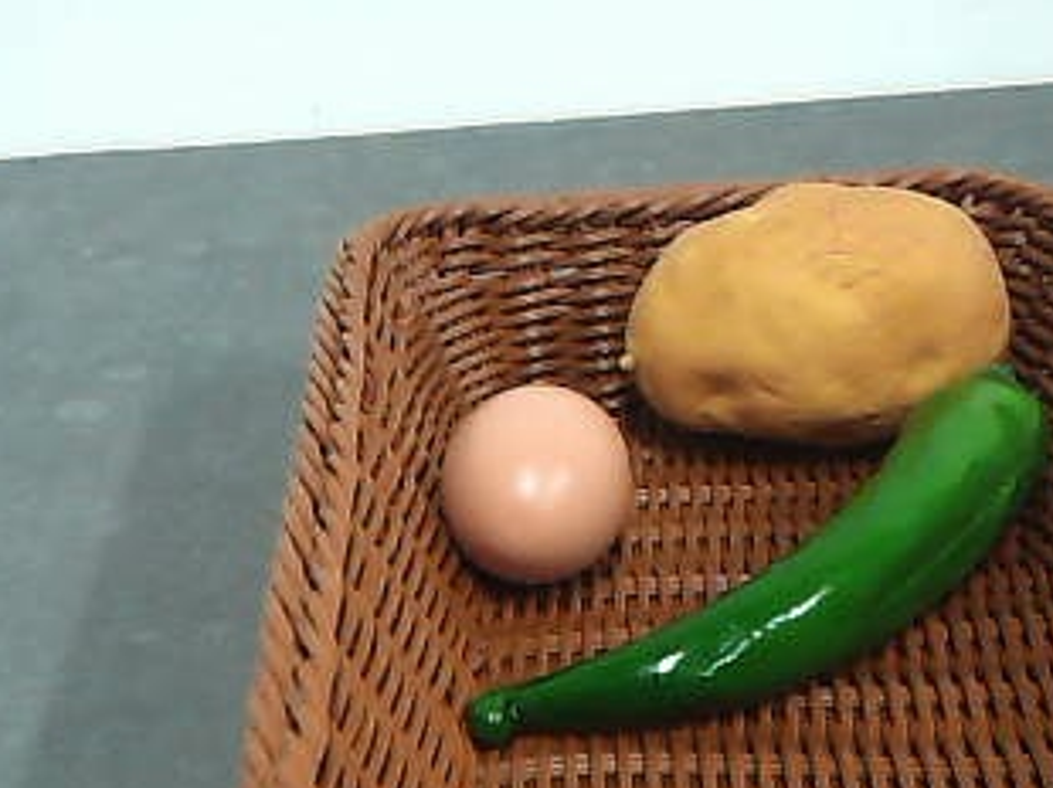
If the picture were mirrored vertically, on which side of the pale pink fruit at (541, 480) would the green pepper at (799, 602) show up, right or left?
A. right
B. left
A
If the green pepper at (799, 602) were pushed directly toward the centre of the photo, which way would it move in the image, right or left?
A. left
B. right
A
In the horizontal range covered by the orange-yellow fruit at (820, 310) and the pale pink fruit at (541, 480), is the pale pink fruit at (541, 480) at the right or left end?
A. right
B. left
B
Looking from the bottom of the picture upward, is the orange-yellow fruit at (820, 310) seen later than the pale pink fruit at (541, 480)?
A. yes
B. no
A
